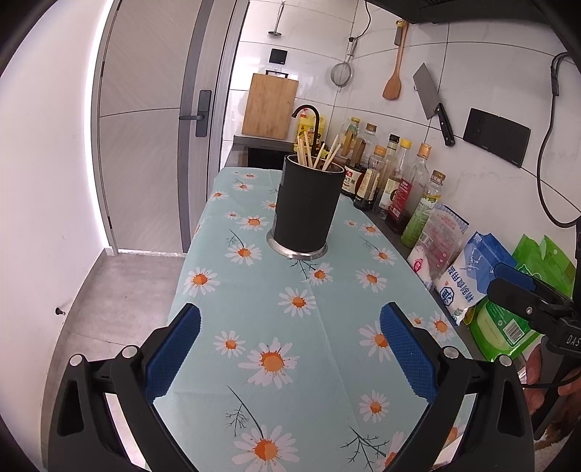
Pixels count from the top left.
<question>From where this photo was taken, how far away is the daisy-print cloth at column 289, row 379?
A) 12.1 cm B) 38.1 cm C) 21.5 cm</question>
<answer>C</answer>
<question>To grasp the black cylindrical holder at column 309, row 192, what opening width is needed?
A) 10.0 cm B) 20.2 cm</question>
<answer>A</answer>
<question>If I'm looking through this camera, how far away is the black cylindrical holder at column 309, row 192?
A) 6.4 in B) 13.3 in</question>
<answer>B</answer>
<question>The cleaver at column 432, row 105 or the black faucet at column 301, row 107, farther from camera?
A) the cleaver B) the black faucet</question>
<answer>B</answer>
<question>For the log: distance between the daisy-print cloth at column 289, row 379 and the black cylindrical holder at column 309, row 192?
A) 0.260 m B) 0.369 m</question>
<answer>A</answer>
